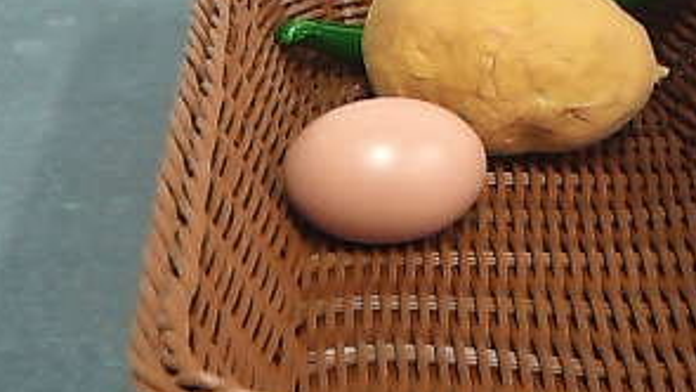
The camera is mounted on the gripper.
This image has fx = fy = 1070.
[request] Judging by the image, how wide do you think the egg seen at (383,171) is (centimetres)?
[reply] Looks like 5.9 cm.
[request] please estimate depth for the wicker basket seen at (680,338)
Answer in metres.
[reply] It's 0.288 m away.
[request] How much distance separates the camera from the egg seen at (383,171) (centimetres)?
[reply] Close to 30.3 cm.
